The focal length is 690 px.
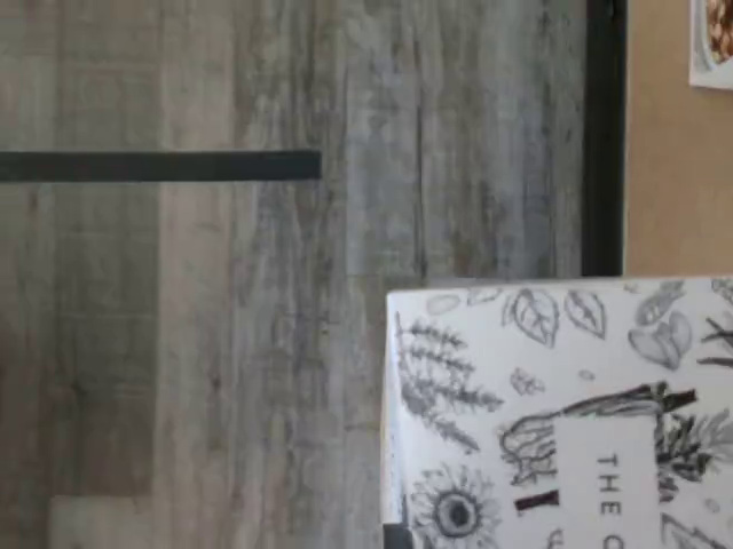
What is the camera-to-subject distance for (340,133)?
44.2 centimetres

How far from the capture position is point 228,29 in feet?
1.455

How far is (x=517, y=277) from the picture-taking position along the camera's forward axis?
444 millimetres

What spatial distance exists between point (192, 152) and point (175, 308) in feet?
0.327

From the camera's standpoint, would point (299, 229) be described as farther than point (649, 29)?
Yes

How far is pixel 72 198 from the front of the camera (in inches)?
17.31

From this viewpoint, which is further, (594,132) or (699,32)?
(594,132)

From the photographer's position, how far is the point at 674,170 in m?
0.372

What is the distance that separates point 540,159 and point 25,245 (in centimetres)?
33.1

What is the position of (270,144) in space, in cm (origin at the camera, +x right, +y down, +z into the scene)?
(-6.7, -9.1, 44.2)

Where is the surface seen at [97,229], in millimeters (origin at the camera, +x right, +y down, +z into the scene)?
(-176, -37, 439)

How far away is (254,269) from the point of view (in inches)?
17.32

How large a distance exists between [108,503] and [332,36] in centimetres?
32.7

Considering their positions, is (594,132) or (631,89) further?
(594,132)

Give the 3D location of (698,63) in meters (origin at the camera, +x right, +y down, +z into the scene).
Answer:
(0.168, -0.117, 0.363)

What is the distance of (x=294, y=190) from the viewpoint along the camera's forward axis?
1.447 feet

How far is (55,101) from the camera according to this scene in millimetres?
441

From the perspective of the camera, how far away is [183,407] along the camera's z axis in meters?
0.437

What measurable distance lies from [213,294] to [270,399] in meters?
0.076

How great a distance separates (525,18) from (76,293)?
0.335 meters

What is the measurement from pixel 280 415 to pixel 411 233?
0.143 metres
